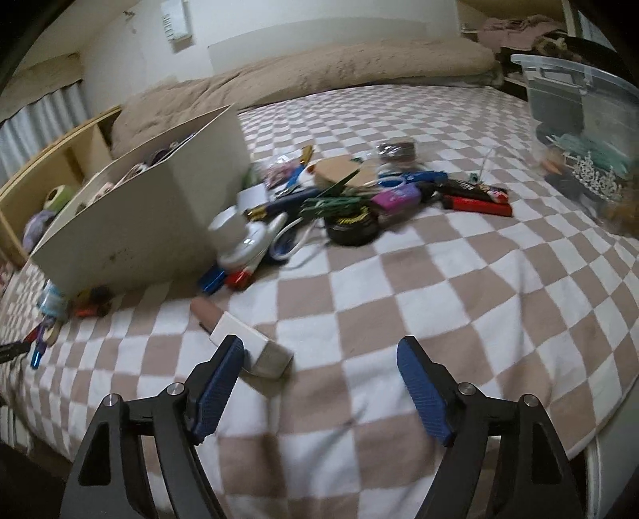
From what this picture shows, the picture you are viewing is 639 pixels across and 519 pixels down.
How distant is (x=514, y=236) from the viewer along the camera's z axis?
167 mm

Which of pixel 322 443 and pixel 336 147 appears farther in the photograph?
pixel 336 147

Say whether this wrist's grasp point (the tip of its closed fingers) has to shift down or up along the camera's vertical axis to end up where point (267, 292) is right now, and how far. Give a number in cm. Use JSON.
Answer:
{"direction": "up", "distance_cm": 2.3}

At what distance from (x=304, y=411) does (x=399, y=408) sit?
4.9 centimetres

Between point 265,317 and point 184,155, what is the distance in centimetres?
14.4

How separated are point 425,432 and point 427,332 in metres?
0.057

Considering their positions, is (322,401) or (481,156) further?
(481,156)

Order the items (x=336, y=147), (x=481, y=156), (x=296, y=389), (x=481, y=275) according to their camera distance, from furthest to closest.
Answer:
(x=336, y=147) > (x=481, y=156) > (x=481, y=275) > (x=296, y=389)

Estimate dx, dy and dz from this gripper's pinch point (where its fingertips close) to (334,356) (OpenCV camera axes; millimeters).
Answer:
(6, 10, 5)

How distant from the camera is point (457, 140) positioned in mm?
331

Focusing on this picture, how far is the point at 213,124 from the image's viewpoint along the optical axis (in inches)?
8.48

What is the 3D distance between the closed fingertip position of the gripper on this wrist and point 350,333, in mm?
21

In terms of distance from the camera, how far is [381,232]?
204 mm

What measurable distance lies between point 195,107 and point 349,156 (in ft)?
3.026

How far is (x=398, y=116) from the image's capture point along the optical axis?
0.454 meters

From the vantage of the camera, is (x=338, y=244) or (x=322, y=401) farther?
(x=338, y=244)

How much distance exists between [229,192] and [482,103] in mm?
840

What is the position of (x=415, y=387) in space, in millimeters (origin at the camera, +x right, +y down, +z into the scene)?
(38, 45, 86)

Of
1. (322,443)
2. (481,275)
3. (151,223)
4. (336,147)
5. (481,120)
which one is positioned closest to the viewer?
(322,443)

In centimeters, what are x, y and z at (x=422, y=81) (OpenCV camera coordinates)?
(41.7, -80.2, 72.5)

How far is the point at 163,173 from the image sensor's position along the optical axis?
0.468 ft

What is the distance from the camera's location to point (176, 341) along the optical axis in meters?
0.161

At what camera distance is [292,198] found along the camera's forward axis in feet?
0.733

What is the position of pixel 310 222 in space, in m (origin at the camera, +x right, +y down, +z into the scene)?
(-0.012, -0.050, 0.233)

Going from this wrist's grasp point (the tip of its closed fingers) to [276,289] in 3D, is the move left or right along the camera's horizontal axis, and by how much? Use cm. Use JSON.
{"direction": "left", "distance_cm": 3.5}

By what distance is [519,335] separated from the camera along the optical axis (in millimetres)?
104

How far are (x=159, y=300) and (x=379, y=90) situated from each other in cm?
94.7
